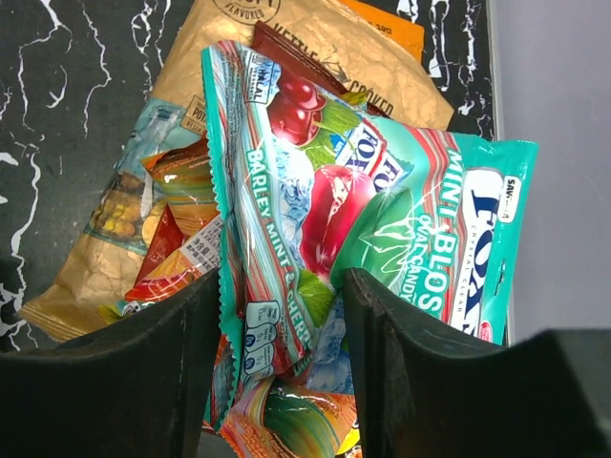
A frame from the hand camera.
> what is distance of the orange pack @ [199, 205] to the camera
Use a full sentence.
Along the camera's viewing axis, the orange pack @ [199, 205] is 0.185m out.
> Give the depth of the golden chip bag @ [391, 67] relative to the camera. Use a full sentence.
From the lens, the golden chip bag @ [391, 67] is about 0.277m away.
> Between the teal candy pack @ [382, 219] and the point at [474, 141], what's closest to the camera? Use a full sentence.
For the teal candy pack @ [382, 219] versus the point at [474, 141], closer to the camera is the teal candy pack @ [382, 219].
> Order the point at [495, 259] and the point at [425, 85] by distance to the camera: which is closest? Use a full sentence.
For the point at [495, 259] versus the point at [425, 85], closer to the camera is the point at [495, 259].
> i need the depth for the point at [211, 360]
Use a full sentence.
From the viewpoint of this photo, the point at [211, 360] is 0.127m away.
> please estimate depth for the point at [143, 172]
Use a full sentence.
In this image, the depth of the point at [143, 172] is roughly 0.206m.
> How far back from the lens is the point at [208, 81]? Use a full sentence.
Measured from the camera, the point at [208, 81] is 0.132m away.
